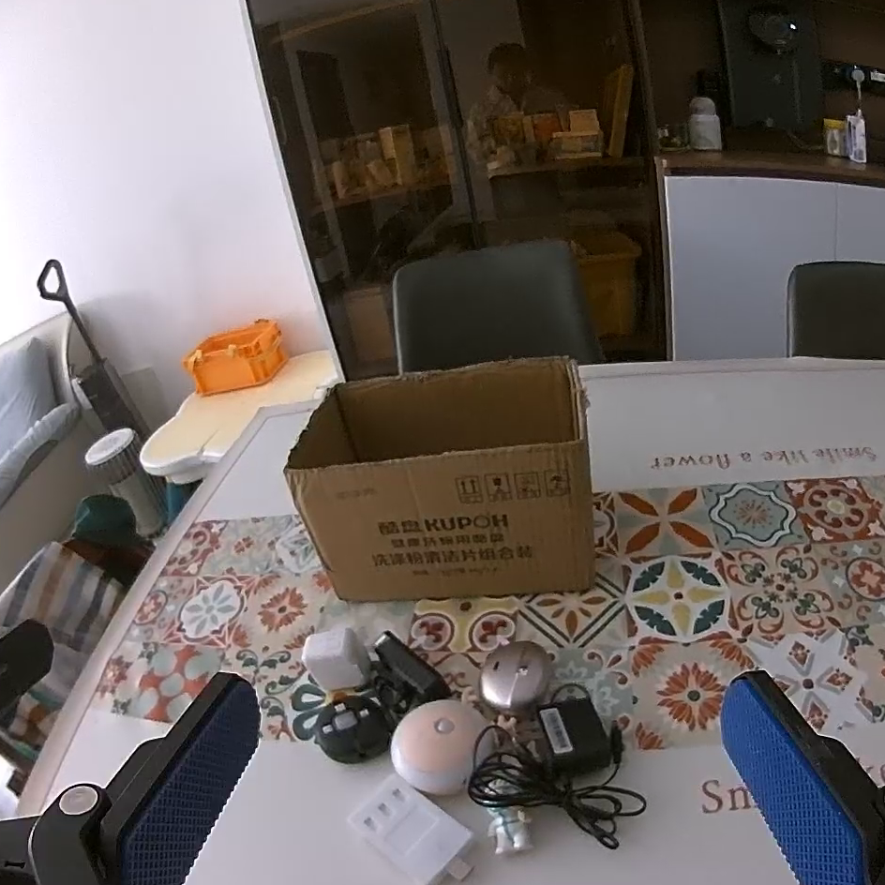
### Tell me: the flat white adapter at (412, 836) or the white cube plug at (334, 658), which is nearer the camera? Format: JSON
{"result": "flat white adapter"}

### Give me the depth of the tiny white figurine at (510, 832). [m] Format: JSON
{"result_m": 0.320}

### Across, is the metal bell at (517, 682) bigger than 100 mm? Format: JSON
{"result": false}

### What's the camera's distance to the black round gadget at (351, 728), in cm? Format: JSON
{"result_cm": 38.6}

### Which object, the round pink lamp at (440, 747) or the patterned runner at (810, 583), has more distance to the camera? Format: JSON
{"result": "patterned runner"}

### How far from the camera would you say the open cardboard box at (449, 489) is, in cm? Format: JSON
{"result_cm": 42.0}

